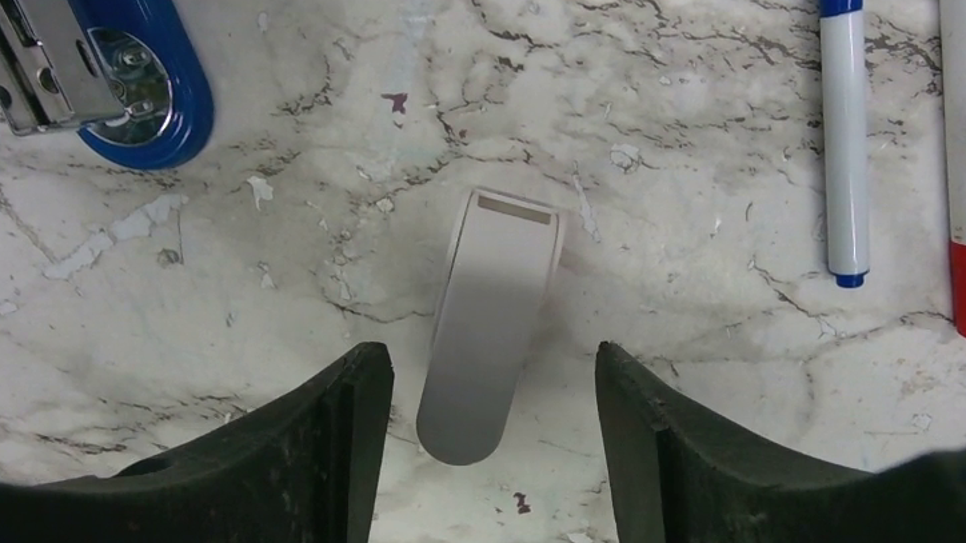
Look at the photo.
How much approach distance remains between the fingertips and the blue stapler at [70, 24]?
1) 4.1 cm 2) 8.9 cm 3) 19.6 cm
1) 4.1 cm
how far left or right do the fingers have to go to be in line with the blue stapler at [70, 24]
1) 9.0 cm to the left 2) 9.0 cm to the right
1) 9.0 cm to the left
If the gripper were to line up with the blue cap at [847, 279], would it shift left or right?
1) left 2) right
2) right
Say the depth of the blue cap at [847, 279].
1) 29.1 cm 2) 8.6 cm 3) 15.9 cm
3) 15.9 cm
